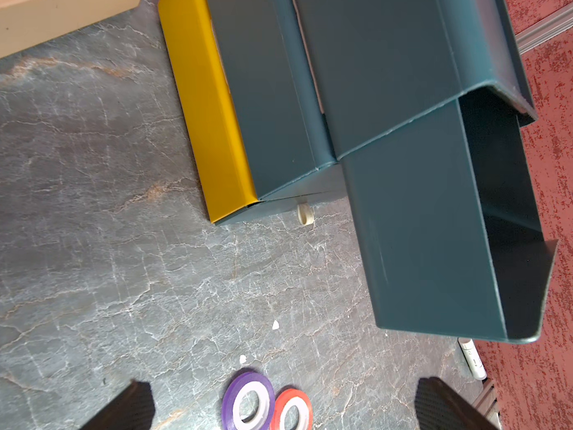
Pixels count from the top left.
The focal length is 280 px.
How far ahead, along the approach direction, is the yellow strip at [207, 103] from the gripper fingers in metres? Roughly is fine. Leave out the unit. 0.18
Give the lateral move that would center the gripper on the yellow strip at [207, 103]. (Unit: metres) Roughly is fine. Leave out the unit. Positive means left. 0.06
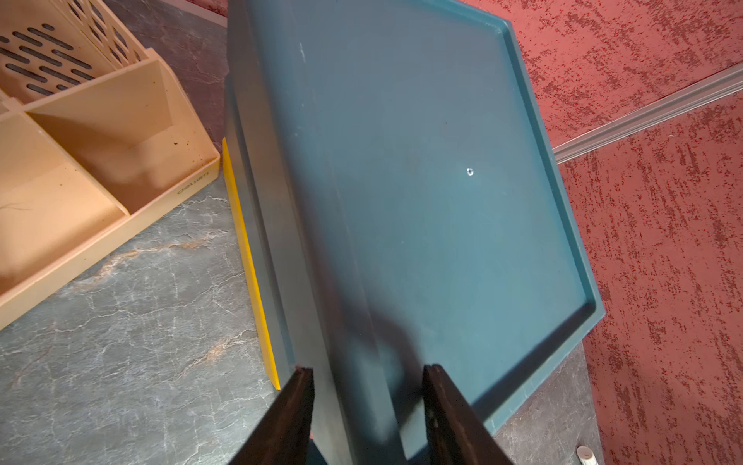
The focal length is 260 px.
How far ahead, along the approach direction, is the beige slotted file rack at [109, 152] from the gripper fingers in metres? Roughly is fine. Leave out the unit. 0.17
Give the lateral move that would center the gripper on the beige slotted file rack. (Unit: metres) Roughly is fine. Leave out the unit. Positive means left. 0.23
